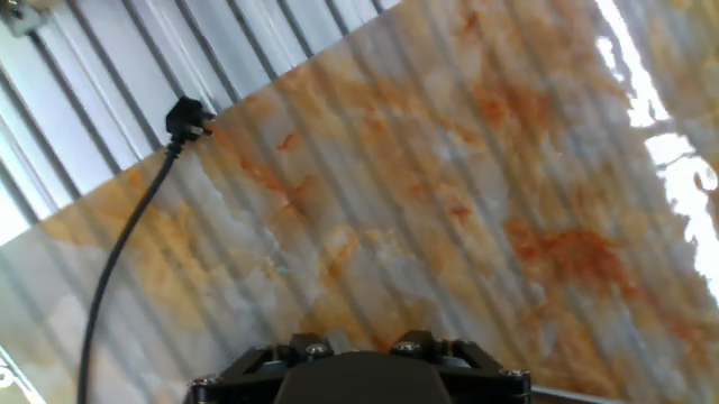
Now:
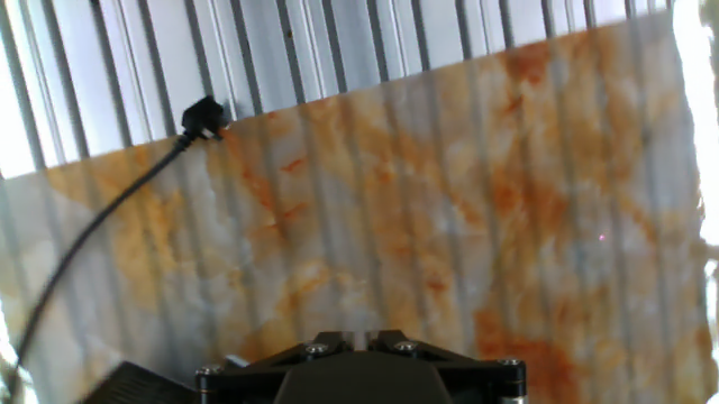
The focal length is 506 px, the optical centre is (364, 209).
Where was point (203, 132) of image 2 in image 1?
[192, 131]
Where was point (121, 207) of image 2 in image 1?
[133, 235]
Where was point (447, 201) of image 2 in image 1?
[442, 129]
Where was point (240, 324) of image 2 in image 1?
[288, 312]
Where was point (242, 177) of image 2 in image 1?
[242, 169]
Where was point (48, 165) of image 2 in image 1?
[42, 217]
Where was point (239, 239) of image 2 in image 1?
[260, 229]
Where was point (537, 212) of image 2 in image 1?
[525, 113]
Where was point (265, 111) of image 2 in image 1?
[242, 97]
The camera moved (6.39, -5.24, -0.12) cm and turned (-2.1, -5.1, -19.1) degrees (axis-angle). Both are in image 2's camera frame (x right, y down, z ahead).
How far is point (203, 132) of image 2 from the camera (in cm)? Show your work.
Match in image 1: (192, 131)
Lens distortion: small
Without the rotation = (192, 131) rotated by (2.1, 5.1, 19.1) degrees = (276, 70)
Shift in x = 276 - 203 = 73 px
Pixels from centre = 276 - 364 = -88 px
Depth = (focal length · move right - pixels from centre · move ahead) / shift = (506 · 6.39 - (-88) · (-0.12)) / 73 = (3233.34 - 10.56) / 73 = 3222.78 / 73 = 44.1 cm
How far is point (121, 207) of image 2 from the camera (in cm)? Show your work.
Match in image 1: (133, 235)
Lens distortion: small
Without the rotation = (133, 235) rotated by (2.1, 5.1, 19.1) degrees = (191, 149)
Shift in x = 191 - 121 = 70 px
Pixels from centre = 191 - 364 = -173 px
Depth = (focal length · move right - pixels from centre · move ahead) / shift = (506 · 6.39 - (-173) · (-0.12)) / 70 = (3233.34 - 20.76) / 70 = 3212.58 / 70 = 45.9 cm
